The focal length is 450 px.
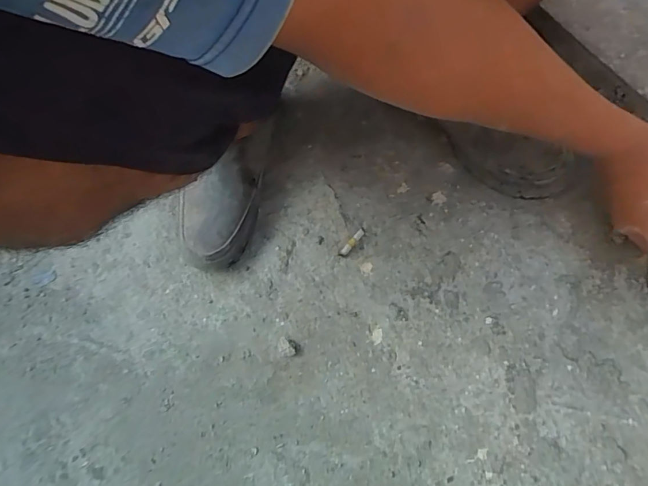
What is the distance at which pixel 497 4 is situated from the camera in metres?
0.289

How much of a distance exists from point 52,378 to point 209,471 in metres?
0.220

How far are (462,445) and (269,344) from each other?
23.3 centimetres

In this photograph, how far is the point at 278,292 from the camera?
0.552m

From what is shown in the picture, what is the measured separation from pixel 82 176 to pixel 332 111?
0.461 metres

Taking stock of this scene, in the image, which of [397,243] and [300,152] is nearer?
[397,243]

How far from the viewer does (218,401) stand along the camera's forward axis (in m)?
0.502

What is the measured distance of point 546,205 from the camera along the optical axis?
495mm

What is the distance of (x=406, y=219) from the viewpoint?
1.721 ft

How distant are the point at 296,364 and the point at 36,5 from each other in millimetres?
413

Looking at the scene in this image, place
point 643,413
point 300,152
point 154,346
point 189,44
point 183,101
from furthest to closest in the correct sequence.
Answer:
point 300,152, point 154,346, point 643,413, point 183,101, point 189,44

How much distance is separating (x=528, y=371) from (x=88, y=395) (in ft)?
1.570

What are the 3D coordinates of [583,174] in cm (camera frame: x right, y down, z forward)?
(29.1, -7.7, 49.3)

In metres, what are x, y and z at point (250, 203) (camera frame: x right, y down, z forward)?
(-0.087, -0.047, 0.552)

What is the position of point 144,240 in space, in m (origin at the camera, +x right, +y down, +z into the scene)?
(-0.230, -0.003, 0.602)

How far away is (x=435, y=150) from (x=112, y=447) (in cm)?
49.8

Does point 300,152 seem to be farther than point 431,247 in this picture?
Yes

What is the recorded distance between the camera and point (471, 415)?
0.451 m

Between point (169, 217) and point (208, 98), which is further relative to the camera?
point (169, 217)

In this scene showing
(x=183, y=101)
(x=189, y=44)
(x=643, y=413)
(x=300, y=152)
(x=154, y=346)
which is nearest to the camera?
(x=189, y=44)

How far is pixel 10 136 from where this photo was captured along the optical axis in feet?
0.561

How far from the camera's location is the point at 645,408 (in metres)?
0.420

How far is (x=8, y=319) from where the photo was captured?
0.591 m
